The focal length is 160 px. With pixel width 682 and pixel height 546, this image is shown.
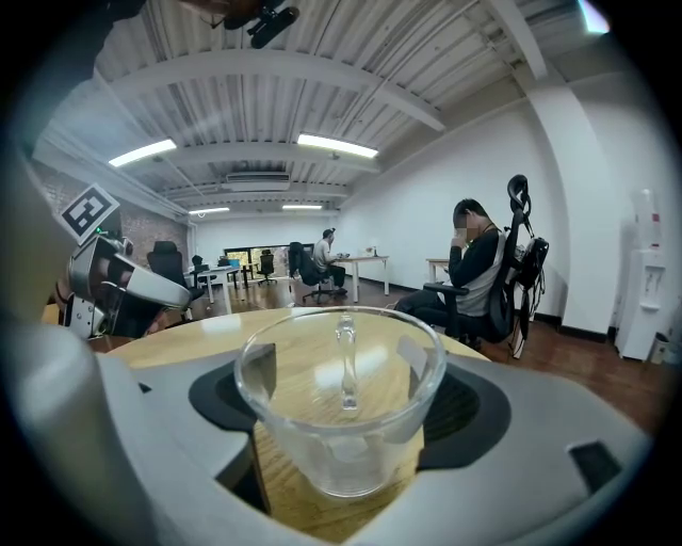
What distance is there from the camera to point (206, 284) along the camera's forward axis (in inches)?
180.85

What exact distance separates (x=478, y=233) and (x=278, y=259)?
5.765 meters

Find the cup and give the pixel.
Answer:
(341,428)

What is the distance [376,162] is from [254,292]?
423.7 cm

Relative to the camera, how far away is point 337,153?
2.784 metres

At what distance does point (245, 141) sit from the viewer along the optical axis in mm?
2106

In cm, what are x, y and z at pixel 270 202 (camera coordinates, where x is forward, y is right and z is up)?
(480.5, -233.8, 221.4)

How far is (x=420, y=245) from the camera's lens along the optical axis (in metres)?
2.725

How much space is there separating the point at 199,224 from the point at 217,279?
6.585 feet

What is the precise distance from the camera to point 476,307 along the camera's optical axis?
709mm

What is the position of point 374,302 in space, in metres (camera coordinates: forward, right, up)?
(2.645, 0.551, -0.547)

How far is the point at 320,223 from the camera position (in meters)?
5.613

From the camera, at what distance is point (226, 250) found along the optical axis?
483.1cm

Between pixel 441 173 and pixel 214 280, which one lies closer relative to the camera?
pixel 441 173

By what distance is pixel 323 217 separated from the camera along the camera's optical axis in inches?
221.08

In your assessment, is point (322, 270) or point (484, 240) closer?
point (484, 240)

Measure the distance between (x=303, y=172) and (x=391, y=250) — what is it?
2873 millimetres

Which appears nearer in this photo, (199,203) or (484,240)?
(484,240)
